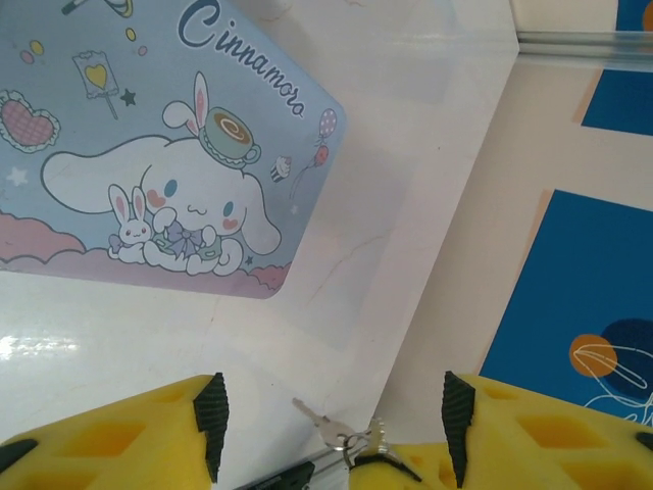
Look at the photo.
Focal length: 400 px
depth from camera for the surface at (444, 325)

Around 27.7 in

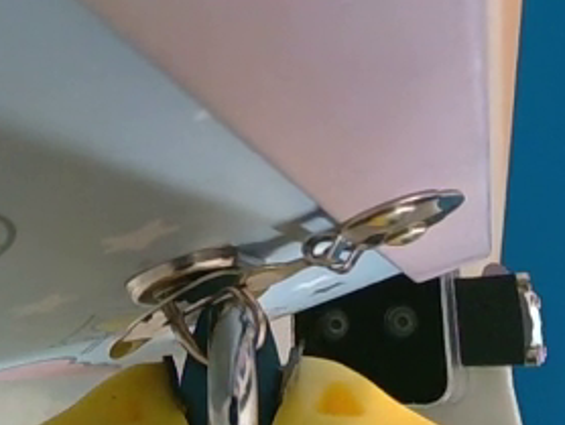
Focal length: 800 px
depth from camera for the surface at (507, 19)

Around 25.8 in

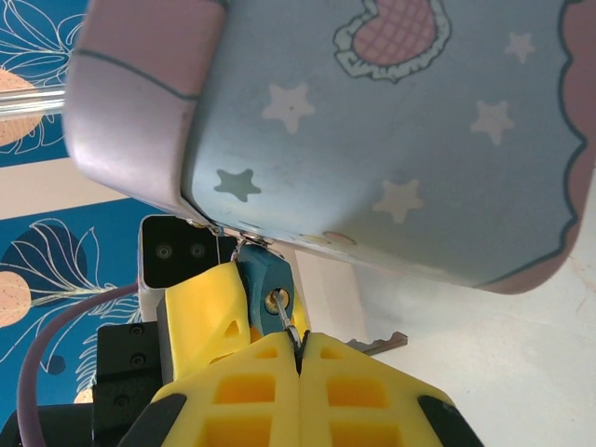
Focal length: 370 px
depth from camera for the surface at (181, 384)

Around 2.6 in

